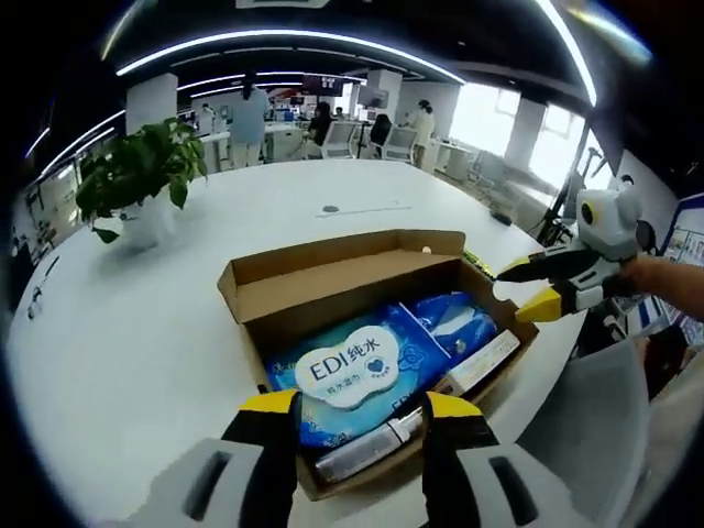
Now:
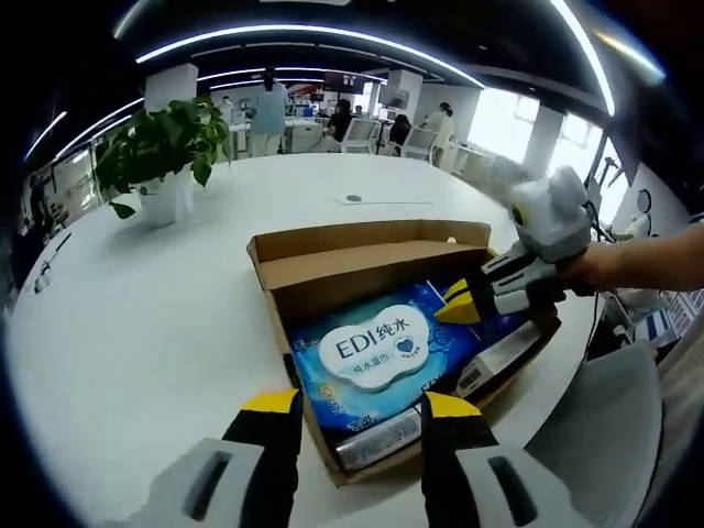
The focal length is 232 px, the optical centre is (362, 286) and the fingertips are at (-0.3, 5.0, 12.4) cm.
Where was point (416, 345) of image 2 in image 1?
[386, 365]
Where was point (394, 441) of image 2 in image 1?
[369, 456]
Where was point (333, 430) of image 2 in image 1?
[311, 447]
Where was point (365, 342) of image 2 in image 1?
[337, 364]
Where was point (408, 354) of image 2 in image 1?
[378, 374]
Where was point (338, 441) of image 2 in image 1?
[316, 457]
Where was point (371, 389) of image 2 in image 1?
[344, 409]
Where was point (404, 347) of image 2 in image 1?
[374, 367]
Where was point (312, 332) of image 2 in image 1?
[288, 356]
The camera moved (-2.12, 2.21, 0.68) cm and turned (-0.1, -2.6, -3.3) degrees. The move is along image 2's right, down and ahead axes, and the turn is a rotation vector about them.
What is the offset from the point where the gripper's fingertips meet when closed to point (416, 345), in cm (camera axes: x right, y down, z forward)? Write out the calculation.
In image 1: (386, 365)
Lens distortion: small
Corrected for the turn = (386, 365) rotated by (0.1, 2.6, 3.3) degrees = (392, 367)
Parallax in x = 392 − 416 = -24 px
Pixels from centre = 392 − 362 = 30 px
Depth = (focal length × move right − pixels from centre × move ahead) / parallax = (232 × (-2.12) − 30 × 0.68) / (-24) = (-491.84 − 20.4) / (-24) = -512.24 / (-24) = 21.3 cm
Right of the camera ≈ 5.1 cm
Down from the camera ≈ 5.6 cm
From the fingertips = (right, down, depth) − fingertips = (5.1, 5.6, 21.3) − (-0.3, 5.0, 12.4) = (5.4, 0.6, 8.9) cm
Between the fingers? no
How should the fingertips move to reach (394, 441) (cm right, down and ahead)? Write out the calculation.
In image 1: (369, 456)
Lens distortion: too large to triangulate
Estimated depth ≈ 15.6 cm
Right of the camera ≈ 2.5 cm
Down from the camera ≈ 12.5 cm
From the fingertips = (right, down, depth) − fingertips = (2.5, 12.5, 15.6) − (-0.3, 5.0, 12.4) = (2.8, 7.5, 3.2) cm
Between the fingers? no
